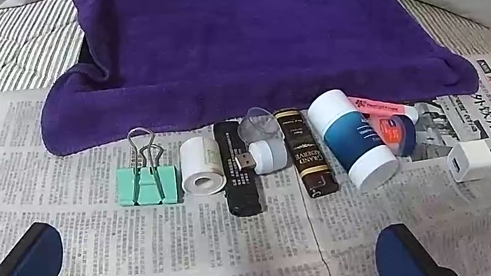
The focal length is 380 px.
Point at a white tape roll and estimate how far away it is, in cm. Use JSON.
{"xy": [201, 167], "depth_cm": 24.6}
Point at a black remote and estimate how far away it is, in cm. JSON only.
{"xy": [237, 175], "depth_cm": 25.8}
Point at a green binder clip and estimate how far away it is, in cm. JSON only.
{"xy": [146, 181], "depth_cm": 25.2}
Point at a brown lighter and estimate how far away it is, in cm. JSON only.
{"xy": [307, 153], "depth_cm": 26.9}
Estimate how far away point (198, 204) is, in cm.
25.6
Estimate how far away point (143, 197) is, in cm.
25.3
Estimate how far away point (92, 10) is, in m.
0.365
